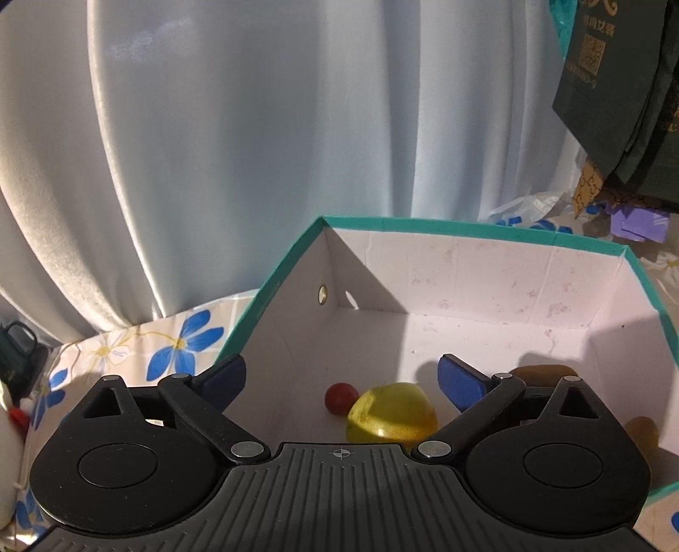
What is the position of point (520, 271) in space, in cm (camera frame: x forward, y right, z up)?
(24.8, 15.9, 0.7)

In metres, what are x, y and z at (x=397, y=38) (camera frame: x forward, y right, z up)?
(0.264, 0.062, 0.260)

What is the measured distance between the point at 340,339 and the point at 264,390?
0.367ft

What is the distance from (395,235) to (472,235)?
65 mm

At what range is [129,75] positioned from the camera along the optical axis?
0.608 ft

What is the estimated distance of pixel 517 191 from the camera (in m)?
0.436

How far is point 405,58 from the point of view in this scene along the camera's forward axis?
28.3 cm

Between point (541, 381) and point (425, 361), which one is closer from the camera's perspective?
point (541, 381)

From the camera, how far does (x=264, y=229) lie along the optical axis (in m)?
0.355

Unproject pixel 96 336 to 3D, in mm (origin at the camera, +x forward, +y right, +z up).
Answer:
(341, -338, -78)

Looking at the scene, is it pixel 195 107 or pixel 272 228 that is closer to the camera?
pixel 195 107

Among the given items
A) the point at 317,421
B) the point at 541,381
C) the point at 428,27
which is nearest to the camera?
the point at 541,381

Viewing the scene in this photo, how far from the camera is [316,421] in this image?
238mm

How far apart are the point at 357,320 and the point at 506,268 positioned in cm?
15.4

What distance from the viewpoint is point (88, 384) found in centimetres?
27.8

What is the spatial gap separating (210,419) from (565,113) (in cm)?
45.3

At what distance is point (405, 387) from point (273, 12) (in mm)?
341

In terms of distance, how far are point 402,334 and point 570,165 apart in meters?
0.465

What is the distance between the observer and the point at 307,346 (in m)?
0.278

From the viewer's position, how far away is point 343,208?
1.257ft

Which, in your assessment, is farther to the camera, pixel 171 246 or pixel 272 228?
pixel 272 228

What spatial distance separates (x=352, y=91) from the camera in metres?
0.294

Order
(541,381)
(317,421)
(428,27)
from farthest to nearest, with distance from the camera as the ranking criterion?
(428,27)
(317,421)
(541,381)
